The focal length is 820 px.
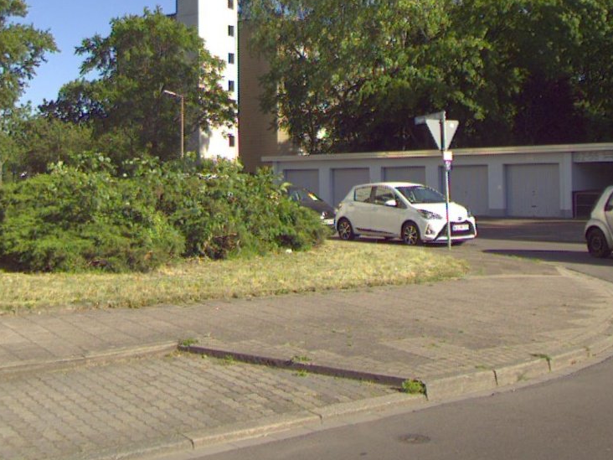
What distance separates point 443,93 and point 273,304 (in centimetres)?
3277

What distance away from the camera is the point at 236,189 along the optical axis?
1456 cm

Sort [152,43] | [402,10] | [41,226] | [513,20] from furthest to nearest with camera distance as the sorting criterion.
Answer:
[152,43] > [402,10] > [513,20] > [41,226]

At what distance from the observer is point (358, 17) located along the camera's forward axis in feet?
147

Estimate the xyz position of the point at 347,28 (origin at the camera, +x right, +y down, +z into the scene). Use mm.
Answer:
(2033, -9957, 42323)

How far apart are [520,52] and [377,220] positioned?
29.1 m

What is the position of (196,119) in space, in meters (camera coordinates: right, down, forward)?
(-9.11, -8.70, 66.52)

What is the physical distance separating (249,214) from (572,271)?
519cm

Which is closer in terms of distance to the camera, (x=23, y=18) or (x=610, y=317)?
(x=610, y=317)

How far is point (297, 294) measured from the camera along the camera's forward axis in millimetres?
9828

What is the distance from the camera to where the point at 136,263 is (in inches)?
461

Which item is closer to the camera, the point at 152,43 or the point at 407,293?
the point at 407,293

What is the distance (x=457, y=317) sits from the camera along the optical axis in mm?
8789

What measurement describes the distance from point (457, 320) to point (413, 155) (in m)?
30.4

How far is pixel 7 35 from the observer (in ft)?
199

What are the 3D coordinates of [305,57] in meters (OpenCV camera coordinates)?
(-0.18, -11.09, 55.14)

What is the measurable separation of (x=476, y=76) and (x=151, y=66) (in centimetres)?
2828

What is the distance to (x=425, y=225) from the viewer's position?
20.0 m

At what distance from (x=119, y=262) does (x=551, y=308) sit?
559 cm

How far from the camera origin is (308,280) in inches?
421

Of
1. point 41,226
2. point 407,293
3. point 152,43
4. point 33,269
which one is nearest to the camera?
point 407,293

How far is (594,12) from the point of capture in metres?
75.6

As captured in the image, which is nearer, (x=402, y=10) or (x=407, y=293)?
(x=407, y=293)
